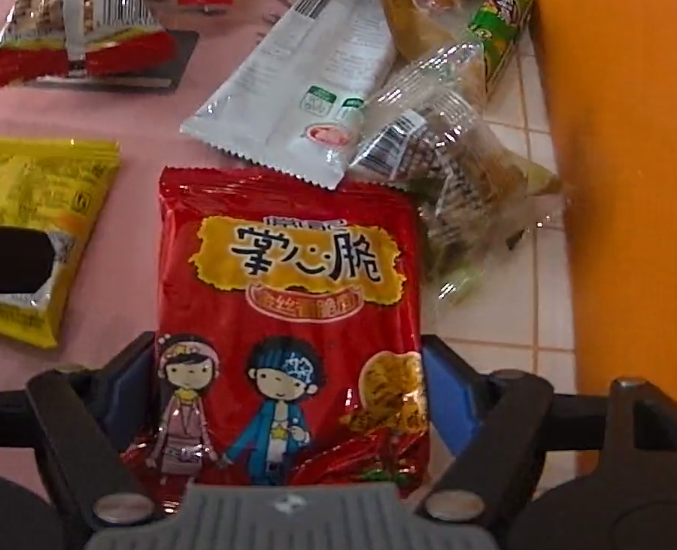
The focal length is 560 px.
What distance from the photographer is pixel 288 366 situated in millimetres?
134

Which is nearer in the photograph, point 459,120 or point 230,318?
point 230,318

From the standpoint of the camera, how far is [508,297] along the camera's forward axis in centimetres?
19.8

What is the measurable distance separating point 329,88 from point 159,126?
7.3 cm

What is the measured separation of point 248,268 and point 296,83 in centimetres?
10.9

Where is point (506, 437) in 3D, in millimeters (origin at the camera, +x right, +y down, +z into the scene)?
(24, 24, 77)

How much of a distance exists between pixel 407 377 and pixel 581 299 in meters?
0.090

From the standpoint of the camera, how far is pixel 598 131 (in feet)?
0.592

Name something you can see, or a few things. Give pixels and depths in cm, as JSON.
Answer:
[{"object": "red noodle-snack packet", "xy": [291, 329], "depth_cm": 13.7}, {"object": "orange box", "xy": [675, 125], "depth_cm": 12.8}]

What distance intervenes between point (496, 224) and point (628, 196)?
0.050m

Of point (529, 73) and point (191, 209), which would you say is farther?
point (529, 73)

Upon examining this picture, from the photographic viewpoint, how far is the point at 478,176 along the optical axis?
7.12 inches

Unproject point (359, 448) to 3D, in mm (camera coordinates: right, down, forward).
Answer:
(5, 41, 128)

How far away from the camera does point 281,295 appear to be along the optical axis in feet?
0.464

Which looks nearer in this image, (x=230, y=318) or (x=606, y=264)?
(x=230, y=318)

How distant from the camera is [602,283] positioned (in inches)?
6.77

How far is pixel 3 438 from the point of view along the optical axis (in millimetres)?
75

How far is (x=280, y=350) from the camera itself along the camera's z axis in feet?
0.442
